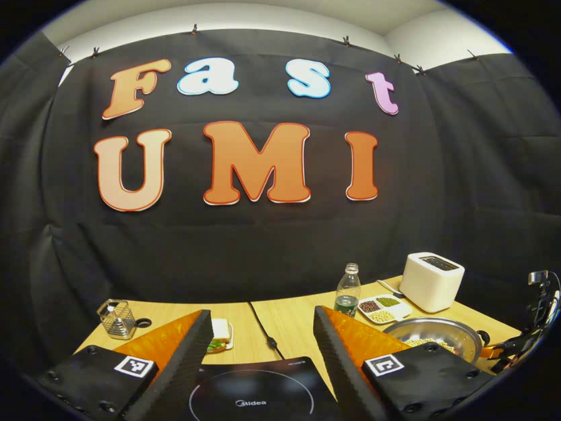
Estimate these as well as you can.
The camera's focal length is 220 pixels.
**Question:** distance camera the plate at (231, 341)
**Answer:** It's 43.8 cm away.

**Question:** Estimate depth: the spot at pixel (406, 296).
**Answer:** About 59.9 cm.

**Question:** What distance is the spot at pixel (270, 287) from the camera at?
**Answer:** Somewhere near 75.4 cm.

